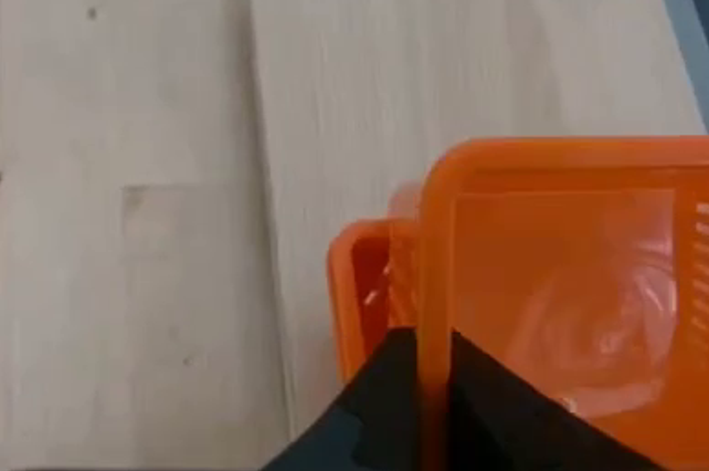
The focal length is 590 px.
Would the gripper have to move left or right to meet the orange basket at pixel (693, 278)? Right, I think.
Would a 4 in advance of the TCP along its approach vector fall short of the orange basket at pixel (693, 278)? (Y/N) N
